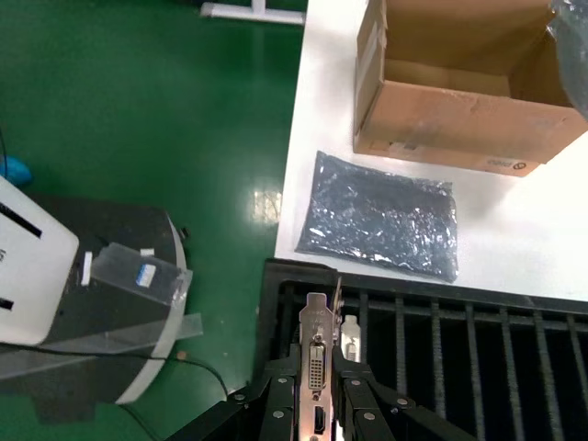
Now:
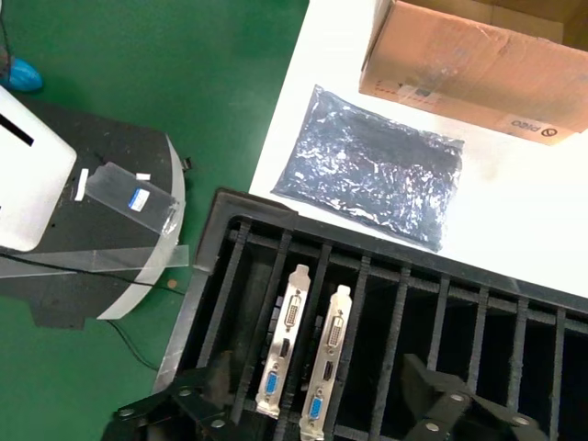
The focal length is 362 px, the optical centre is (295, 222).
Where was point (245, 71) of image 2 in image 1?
[226, 139]
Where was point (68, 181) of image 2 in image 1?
[73, 266]
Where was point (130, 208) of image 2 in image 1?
[138, 284]
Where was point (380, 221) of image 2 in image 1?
[398, 263]
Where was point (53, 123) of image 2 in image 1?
[53, 212]
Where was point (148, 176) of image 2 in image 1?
[152, 251]
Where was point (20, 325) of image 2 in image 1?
[24, 427]
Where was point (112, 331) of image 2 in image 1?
[126, 416]
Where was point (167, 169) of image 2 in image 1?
[170, 242]
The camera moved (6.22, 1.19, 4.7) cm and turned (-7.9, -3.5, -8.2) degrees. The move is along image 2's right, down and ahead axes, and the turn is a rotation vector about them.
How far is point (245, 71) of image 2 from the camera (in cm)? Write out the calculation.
Same point in image 1: (226, 139)
Lens distortion: small
Without the rotation = (226, 139) rotated by (7.9, 3.5, 8.2) degrees = (263, 78)
Disparity in x = 263 - 245 = 18 px
Pixels from centre = 263 - 295 = -32 px
Depth = (focal length * move right - pixels from centre * move ahead) / disparity = (362 * 6.22 - (-32) * 4.7) / 18 = (2251.64 - (-150.4)) / 18 = 2402.04 / 18 = 133.4 cm
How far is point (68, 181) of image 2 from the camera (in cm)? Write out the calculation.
Same point in image 1: (73, 266)
Lens distortion: small
Without the rotation = (73, 266) rotated by (7.9, 3.5, 8.2) degrees = (102, 186)
Disparity in x = 102 - 68 = 34 px
Pixels from centre = 102 - 295 = -193 px
Depth = (focal length * move right - pixels from centre * move ahead) / disparity = (362 * 6.22 - (-193) * 4.7) / 34 = (2251.64 - (-907.1)) / 34 = 3158.74 / 34 = 92.9 cm
